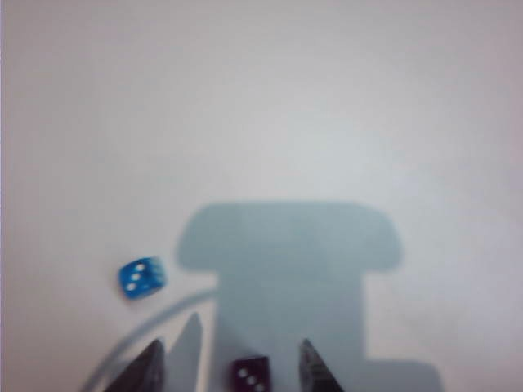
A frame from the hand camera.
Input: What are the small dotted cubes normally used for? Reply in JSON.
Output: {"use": "rolling to get random numbers in games"}
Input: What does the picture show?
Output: It shows two small dice, one blue and one very dark, on a pale surface beneath a gripper and its shadow.
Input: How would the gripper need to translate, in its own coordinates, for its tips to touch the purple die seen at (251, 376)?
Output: Right: 0.4cm, down: 3.0cm and forward: 0.9cm
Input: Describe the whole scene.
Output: A blue die with white pips sits on a plain, pale surface at the left. A second, much darker die is at the bottom, between the dark tips of the gripper. The gripper casts a broad bluish-grey shadow across the surface.
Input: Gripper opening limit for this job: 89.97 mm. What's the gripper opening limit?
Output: The gripper opening limit is 89.97 mm.
